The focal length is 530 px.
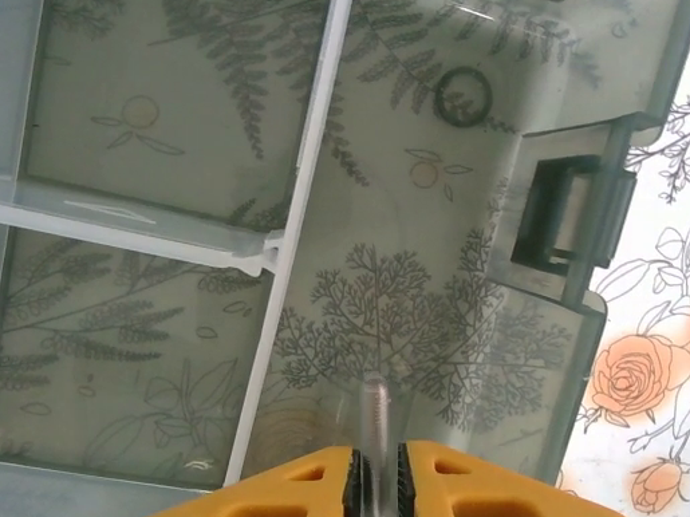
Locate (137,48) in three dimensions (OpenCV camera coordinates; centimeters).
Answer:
(-5.0, -5.1, 13.1)

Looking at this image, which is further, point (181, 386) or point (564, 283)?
point (181, 386)

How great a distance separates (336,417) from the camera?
148mm

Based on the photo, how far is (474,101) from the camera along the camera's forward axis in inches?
5.54

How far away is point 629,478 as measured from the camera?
162 millimetres

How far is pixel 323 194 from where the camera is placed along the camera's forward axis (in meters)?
0.14

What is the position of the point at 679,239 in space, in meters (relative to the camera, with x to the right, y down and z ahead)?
(0.101, -0.006, 0.153)

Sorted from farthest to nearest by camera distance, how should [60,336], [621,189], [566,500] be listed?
[60,336]
[621,189]
[566,500]

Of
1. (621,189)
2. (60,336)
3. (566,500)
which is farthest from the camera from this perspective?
(60,336)

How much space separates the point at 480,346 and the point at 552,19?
9.1cm

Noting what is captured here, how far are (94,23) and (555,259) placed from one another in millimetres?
121

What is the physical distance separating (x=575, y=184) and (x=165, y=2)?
10.5cm

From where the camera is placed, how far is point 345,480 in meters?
0.07

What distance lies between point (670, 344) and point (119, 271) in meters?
0.16

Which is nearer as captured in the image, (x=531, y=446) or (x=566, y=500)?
(x=566, y=500)

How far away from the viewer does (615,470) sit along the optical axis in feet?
0.53

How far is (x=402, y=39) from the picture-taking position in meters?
0.14

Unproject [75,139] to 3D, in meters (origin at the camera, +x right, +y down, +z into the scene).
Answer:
(-0.066, -0.029, 0.133)

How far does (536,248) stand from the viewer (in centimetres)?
12.1

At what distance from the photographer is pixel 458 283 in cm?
14.7

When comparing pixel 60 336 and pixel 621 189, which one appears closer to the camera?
pixel 621 189

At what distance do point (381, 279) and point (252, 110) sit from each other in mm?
55

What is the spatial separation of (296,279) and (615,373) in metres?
0.10
